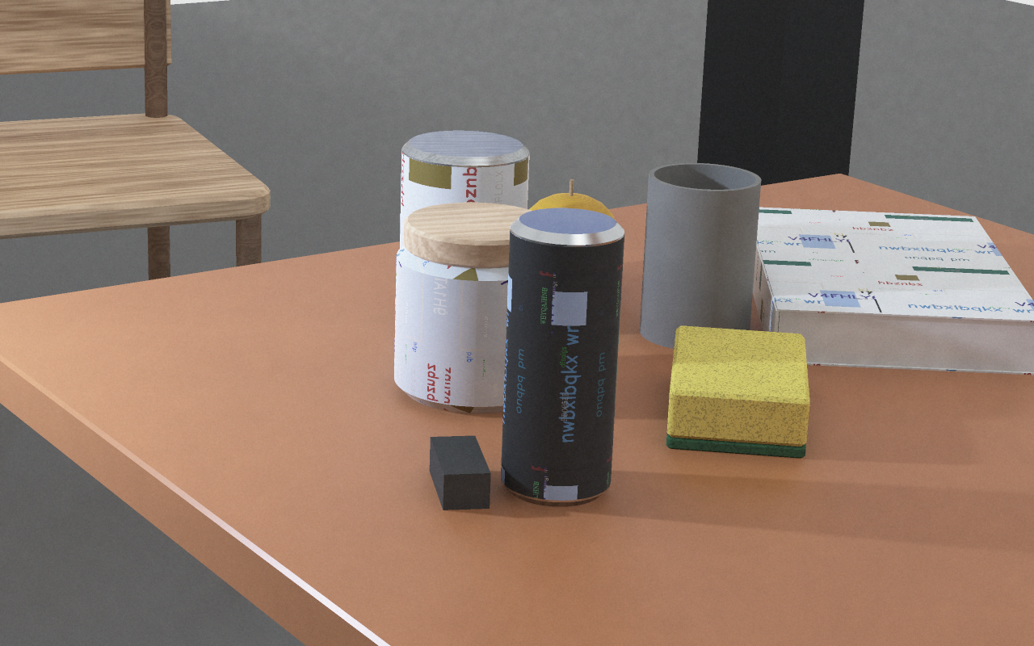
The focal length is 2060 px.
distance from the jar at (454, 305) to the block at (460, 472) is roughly 129 mm
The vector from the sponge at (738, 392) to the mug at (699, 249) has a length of 158 mm.
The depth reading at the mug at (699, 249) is 1179 mm.
